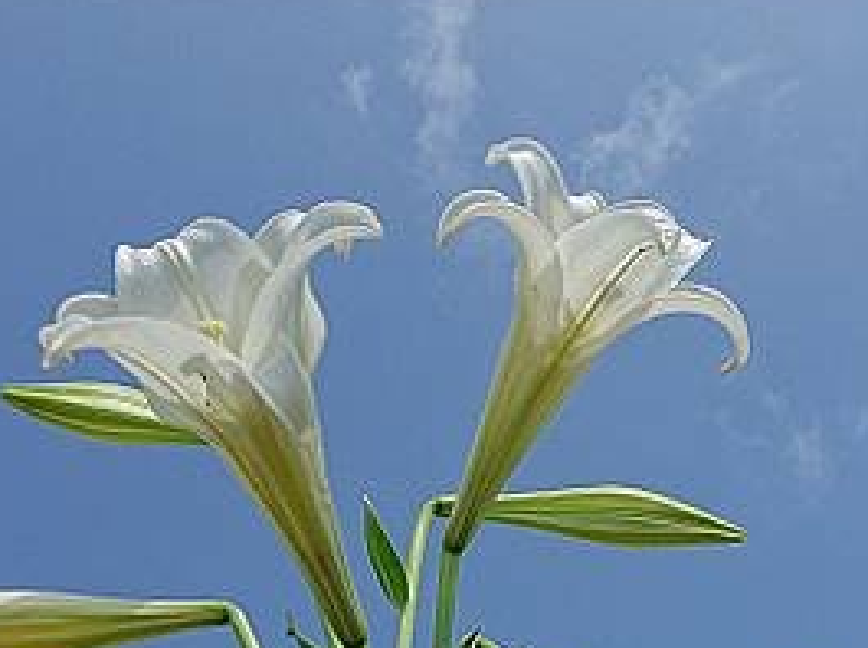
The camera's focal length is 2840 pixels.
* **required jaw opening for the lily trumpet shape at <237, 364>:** 102 mm
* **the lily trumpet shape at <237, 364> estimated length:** 158 mm
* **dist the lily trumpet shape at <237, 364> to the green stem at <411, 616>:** 114 mm
